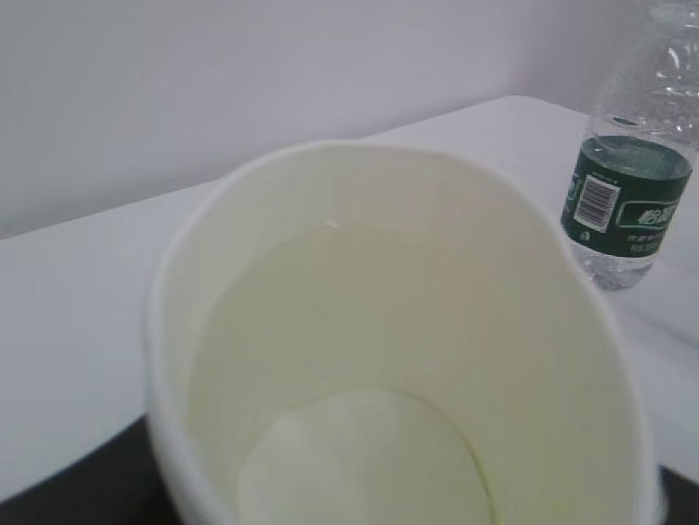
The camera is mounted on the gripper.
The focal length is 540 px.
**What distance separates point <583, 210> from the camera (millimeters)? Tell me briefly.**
Close to 310 millimeters.

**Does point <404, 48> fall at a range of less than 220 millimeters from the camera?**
No

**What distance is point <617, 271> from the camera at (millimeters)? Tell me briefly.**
I'd say 320 millimeters.

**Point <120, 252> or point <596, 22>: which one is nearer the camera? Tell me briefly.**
Point <120, 252> is closer.

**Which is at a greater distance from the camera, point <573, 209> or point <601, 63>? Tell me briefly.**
That would be point <601, 63>.

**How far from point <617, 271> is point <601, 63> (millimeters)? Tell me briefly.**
Roughly 586 millimeters.

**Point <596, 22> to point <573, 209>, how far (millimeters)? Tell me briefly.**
Close to 536 millimeters.

